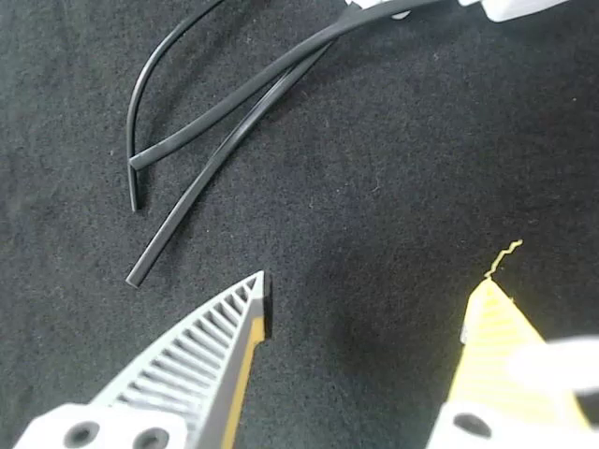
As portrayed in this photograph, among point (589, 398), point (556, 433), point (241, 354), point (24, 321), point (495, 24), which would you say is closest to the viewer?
point (556, 433)

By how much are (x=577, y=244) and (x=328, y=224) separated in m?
0.08

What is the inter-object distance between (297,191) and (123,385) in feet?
0.31

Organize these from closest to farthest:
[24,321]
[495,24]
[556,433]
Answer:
[556,433]
[495,24]
[24,321]

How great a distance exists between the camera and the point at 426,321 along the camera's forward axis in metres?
0.14

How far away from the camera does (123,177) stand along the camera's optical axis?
0.581 feet

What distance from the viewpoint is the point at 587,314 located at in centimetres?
13.1

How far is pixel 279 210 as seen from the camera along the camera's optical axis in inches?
6.26

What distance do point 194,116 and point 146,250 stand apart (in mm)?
57

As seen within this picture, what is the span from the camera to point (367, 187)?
0.15 meters

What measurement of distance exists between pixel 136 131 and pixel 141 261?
57mm

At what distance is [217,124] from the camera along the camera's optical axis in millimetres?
171

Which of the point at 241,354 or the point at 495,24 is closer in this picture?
the point at 241,354

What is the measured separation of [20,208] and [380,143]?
0.15m

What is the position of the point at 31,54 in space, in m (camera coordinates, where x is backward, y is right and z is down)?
(-0.199, -0.121, -0.077)

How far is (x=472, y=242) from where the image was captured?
0.466 feet

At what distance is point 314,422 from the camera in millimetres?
142

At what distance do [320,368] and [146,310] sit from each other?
0.228 feet

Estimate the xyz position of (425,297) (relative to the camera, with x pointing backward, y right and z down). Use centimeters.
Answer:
(-14.2, 4.5, 2.6)

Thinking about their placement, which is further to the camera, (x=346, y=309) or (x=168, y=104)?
(x=168, y=104)

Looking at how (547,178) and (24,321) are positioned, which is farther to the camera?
(24,321)

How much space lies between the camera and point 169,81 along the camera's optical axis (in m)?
0.18

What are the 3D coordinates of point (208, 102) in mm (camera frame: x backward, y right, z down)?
(-174, -33, -48)
